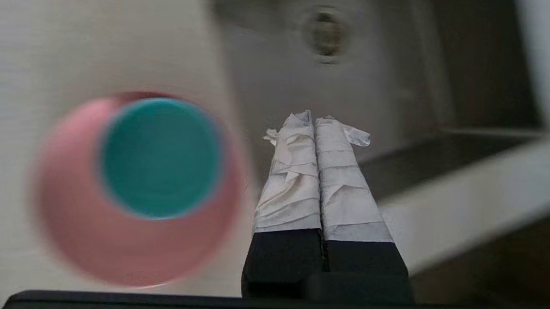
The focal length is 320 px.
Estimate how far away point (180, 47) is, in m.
0.347
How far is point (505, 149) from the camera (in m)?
0.507
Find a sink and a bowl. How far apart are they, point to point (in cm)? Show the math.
Sink: at (381, 81), depth ≈ 67.6 cm
Bowl: at (163, 157), depth ≈ 31.3 cm
Difference in the image plane ≈ 36.2 cm
Depth difference = 67.6 − 31.3 = 36.3 cm
Straight-line distance = √(difference in the image plane² + depth difference²) = √(36.2² + 36.3²) = 51.3 cm
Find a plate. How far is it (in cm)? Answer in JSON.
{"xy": [114, 246], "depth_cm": 31.7}
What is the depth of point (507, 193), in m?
0.488
